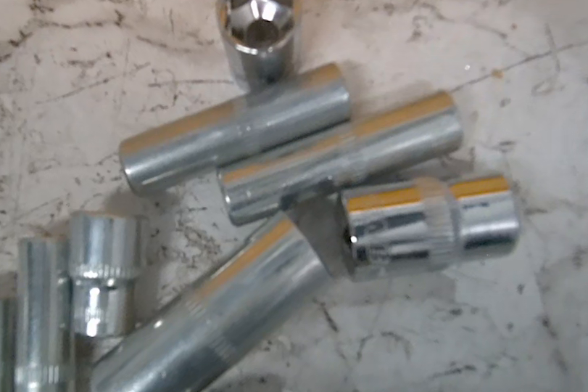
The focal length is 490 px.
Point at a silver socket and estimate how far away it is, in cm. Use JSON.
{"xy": [301, 104], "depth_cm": 9.9}
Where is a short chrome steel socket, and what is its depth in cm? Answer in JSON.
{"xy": [103, 237], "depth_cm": 9.7}
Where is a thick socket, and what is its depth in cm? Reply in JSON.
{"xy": [393, 140], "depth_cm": 9.7}
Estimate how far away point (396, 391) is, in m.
0.099
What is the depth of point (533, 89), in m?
0.102
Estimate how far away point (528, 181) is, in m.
0.100
